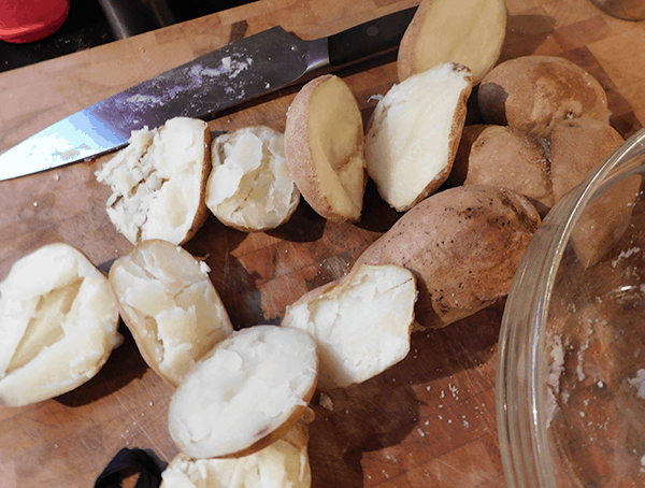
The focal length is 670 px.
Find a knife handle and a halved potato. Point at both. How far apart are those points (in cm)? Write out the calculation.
Knife handle: at (369, 38), depth ≈ 42.0 cm
Halved potato: at (417, 134), depth ≈ 37.8 cm
Gap across the image ≈ 7.2 cm
Depth gap = 42.0 - 37.8 = 4.2 cm
Distance = √(gap across the image² + depth gap²) = √(7.2² + 4.2²) = 8.3 cm
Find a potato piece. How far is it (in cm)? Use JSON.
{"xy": [458, 249], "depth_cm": 33.2}
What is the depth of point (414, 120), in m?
0.380
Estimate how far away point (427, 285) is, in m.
0.338
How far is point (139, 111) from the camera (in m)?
0.410
